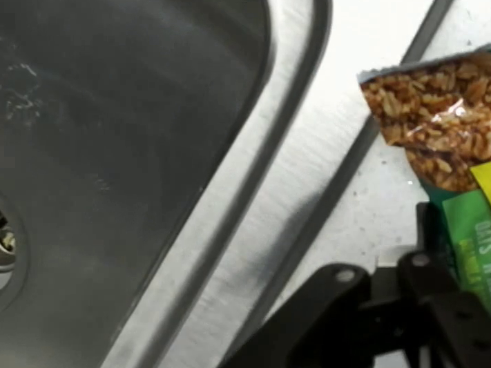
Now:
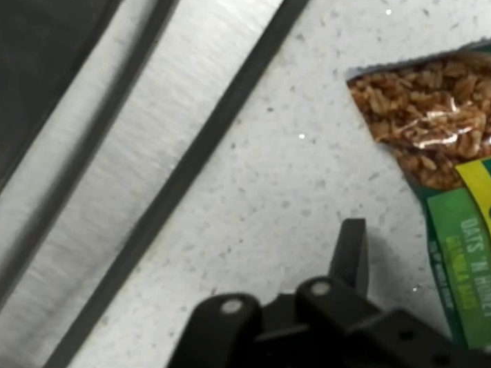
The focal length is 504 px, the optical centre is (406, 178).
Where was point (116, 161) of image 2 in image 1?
[265, 211]
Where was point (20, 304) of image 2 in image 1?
[193, 328]
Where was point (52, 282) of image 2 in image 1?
[217, 309]
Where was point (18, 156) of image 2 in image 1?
[188, 210]
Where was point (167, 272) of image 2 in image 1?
hidden
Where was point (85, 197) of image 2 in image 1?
[242, 240]
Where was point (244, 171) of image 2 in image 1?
[364, 213]
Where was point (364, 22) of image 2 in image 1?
hidden
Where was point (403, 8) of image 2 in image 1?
hidden
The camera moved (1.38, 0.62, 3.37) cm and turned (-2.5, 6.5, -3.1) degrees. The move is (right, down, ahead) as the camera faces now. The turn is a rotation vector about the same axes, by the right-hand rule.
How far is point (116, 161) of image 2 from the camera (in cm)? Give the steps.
Match in image 1: (265, 211)
Lens distortion: small
With the camera's turn undone = (265, 211) rotated by (2.5, -6.5, 3.1) degrees = (200, 180)
Disparity in x = 200 - 116 = 84 px
Pixels from centre = 200 - 406 = -206 px
Depth = (focal length * move right - pixels from centre * move ahead) / disparity = (504 * 1.38 - (-206) * 3.37) / 84 = (695.52 - (-694.22)) / 84 = 1389.74 / 84 = 16.5 cm
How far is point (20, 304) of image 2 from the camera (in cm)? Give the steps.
Match in image 1: (193, 328)
Lens distortion: small
With the camera's turn undone = (193, 328) rotated by (2.5, -6.5, 3.1) degrees = (117, 298)
Disparity in x = 117 - 20 = 97 px
Pixels from centre = 117 - 406 = -289 px
Depth = (focal length * move right - pixels from centre * move ahead) / disparity = (504 * 1.38 - (-289) * 3.37) / 97 = (695.52 - (-973.93)) / 97 = 1669.45 / 97 = 17.2 cm
